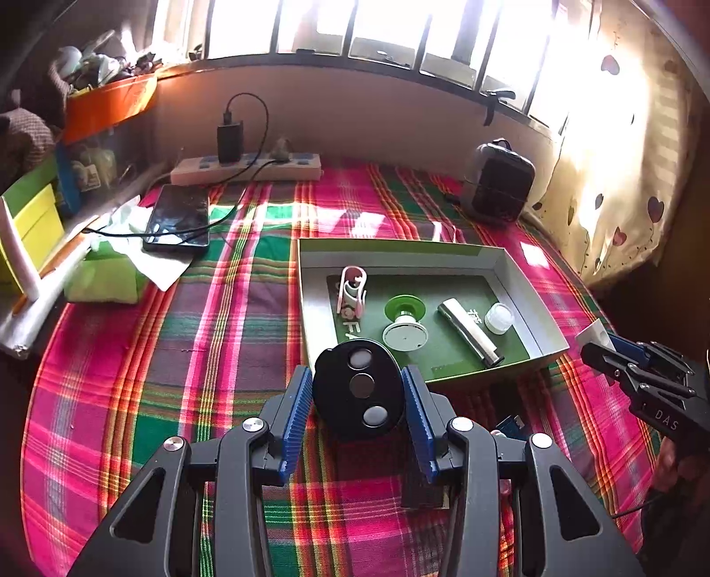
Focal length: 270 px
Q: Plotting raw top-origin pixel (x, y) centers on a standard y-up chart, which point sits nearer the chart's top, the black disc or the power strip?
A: the black disc
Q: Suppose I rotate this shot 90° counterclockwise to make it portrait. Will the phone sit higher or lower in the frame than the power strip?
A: lower
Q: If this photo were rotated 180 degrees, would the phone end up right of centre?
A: yes
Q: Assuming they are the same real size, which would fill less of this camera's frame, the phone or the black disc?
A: the phone
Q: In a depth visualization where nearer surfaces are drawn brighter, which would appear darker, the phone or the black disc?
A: the phone
